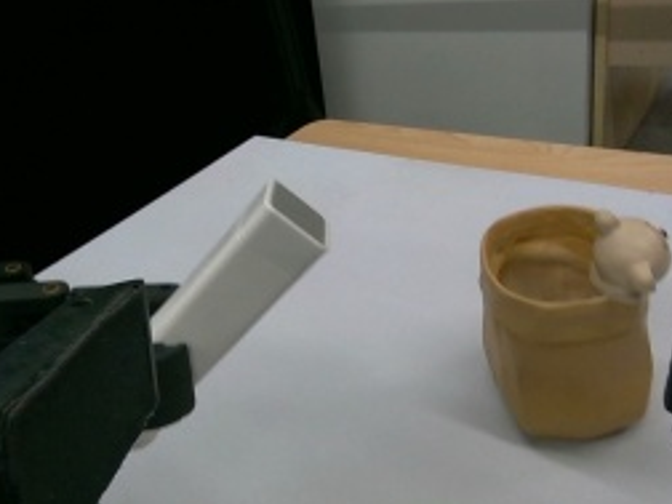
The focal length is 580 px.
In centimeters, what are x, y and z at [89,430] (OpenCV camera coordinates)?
(-3.0, 2.2, 7.1)

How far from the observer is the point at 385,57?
5.420ft

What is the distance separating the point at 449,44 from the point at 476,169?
45.66 inches

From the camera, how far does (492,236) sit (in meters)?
0.269

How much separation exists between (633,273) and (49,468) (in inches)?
7.64

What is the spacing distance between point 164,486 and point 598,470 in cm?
20.3

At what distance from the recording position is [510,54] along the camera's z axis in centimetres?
144.4

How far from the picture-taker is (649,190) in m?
0.398

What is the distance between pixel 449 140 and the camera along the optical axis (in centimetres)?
58.0

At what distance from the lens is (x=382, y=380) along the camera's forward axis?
12.28 inches

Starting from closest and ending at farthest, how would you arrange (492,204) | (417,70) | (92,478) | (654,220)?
1. (92,478)
2. (654,220)
3. (492,204)
4. (417,70)

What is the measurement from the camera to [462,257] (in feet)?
1.264

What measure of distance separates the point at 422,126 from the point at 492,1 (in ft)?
1.351

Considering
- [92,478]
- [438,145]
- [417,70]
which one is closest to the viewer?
[92,478]

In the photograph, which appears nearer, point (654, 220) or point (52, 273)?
point (654, 220)

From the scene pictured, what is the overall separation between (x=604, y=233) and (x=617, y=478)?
0.107 m

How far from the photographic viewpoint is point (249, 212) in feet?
0.469

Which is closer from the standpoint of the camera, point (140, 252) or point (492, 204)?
point (492, 204)

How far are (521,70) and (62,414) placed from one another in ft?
5.079

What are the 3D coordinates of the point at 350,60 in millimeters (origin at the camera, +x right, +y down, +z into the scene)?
(46, -567, 1721)

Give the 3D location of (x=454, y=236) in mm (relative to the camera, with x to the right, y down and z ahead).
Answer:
(84, -11, 409)

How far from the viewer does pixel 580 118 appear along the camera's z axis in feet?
4.725

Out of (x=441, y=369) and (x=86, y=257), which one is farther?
(x=86, y=257)
